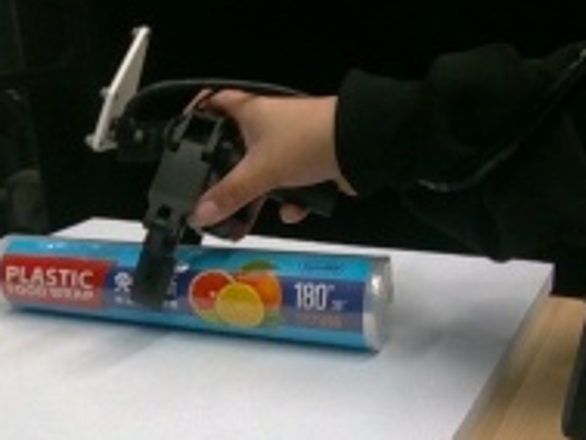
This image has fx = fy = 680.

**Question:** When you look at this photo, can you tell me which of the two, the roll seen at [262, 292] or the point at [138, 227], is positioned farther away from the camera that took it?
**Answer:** the point at [138, 227]

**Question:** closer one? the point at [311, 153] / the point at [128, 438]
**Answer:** the point at [128, 438]

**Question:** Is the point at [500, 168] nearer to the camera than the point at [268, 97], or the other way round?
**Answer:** the point at [500, 168]

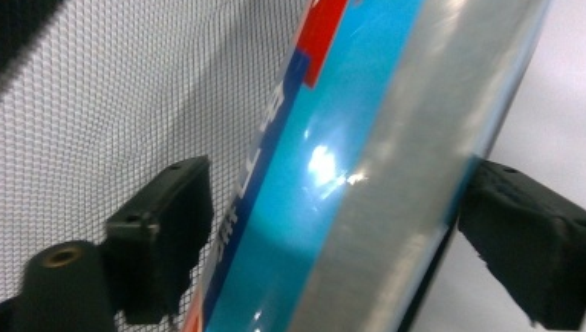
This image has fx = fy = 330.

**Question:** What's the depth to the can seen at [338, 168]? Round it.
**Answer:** 7 cm

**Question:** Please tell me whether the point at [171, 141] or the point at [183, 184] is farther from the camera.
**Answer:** the point at [171, 141]

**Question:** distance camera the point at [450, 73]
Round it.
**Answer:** 6 cm

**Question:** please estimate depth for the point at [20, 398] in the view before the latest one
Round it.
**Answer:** 38 cm

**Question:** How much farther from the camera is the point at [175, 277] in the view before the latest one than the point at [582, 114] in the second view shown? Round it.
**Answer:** 29 cm

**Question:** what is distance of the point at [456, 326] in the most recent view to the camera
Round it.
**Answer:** 16 cm

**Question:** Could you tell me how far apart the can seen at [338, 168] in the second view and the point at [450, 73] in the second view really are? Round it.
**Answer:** 3 cm

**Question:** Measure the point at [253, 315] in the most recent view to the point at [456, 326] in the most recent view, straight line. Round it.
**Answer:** 13 cm

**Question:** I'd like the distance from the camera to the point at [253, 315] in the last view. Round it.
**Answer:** 7 cm

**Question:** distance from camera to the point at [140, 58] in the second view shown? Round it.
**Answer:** 22 cm

